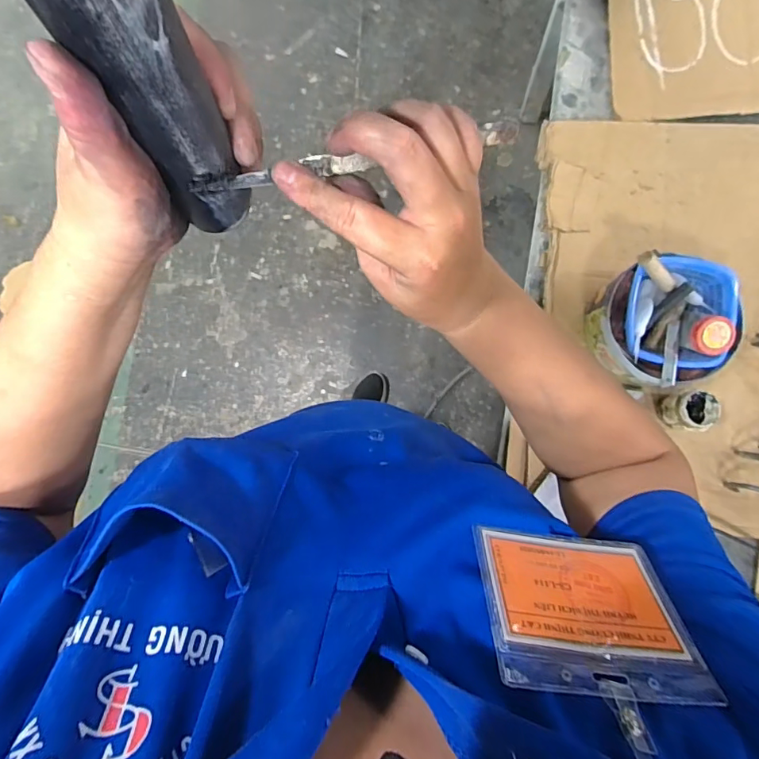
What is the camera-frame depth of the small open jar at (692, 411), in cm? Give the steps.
Opposite edges: (656, 411), (721, 411)
Real span across the view ~ 9.7 cm
Span in pixels = 721 - 656 = 65 px
Focal length ~ 480 px
Depth = focal length * real span / span in pixels = 480 * 9.7 / 65 = 71.6 cm
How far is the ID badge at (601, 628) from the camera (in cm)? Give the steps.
Opposite edges: (476, 529), (726, 704)
Real span across the view ~ 15.2 cm
Span in pixels = sqrt((726 - 476)**2 + (704 - 529)**2) = 305 px
Depth = focal length * real span / span in pixels = 480 * 15.2 / 305 = 23.9 cm
